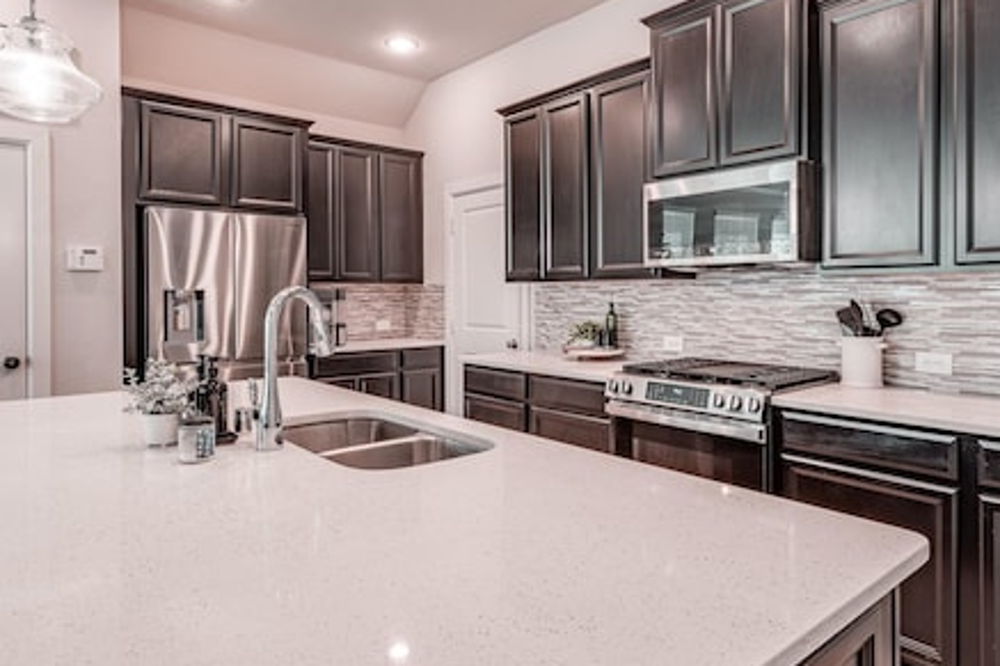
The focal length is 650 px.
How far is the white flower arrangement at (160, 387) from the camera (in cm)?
171.8
